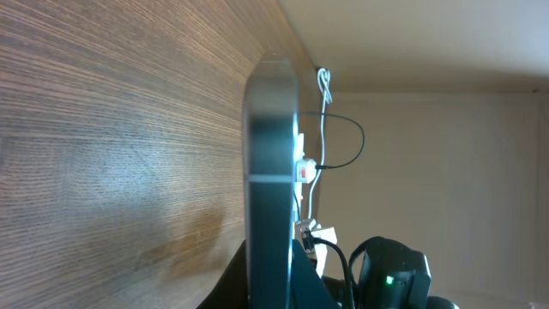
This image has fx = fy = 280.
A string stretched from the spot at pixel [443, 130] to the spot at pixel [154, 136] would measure 910 mm.
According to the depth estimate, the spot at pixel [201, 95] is 309 mm from the camera.
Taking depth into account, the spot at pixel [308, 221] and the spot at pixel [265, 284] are 319 mm apart.
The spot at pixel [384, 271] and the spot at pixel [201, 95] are 276 mm apart.
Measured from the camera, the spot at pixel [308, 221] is 372 mm away.
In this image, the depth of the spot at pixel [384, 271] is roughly 296 mm.
